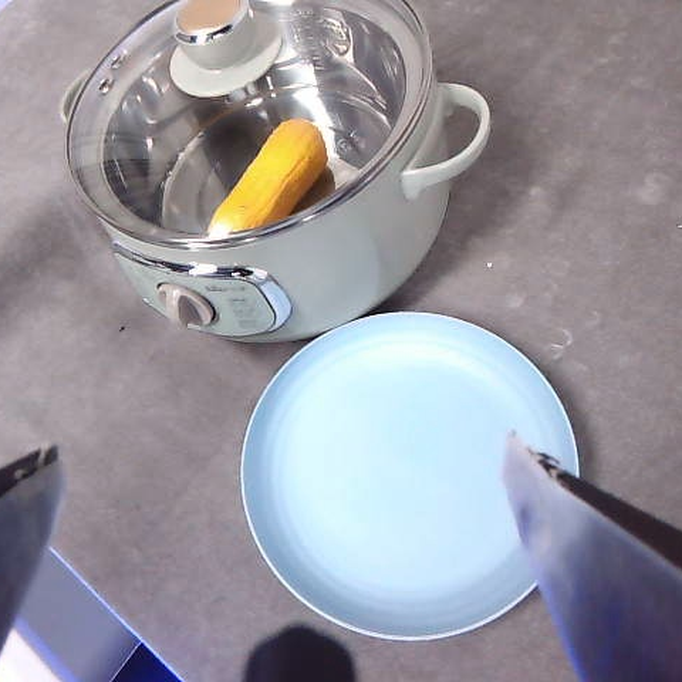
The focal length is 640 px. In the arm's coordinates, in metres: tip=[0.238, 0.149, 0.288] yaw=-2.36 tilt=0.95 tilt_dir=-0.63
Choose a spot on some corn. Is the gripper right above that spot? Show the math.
Corn: pixel (269, 176)
Where the gripper would land: (391, 640)
Offset right in the picture ~ -0.053 m
Offset up in the picture ~ 0.278 m
Picture right, in the arm's axes = (cos(yaw), sin(yaw)) = (cos(-2.36), sin(-2.36)) = (-0.710, -0.704)
Picture up, in the arm's axes = (-sin(yaw), cos(yaw)) = (0.704, -0.710)
Move = offset right * picture right + offset up * picture up = -0.053 * (-0.710, -0.704) + 0.278 * (0.704, -0.710) = (0.233, -0.160) m
Target = tip + move = (0.238, 0.149) + (0.233, -0.160) = (0.471, -0.011) m
Distance to move = sqrt(0.233**2 + (-0.160)**2) = 0.283 m
Lined up (within 0.02 m)? 0.283 >= 0.02, so no
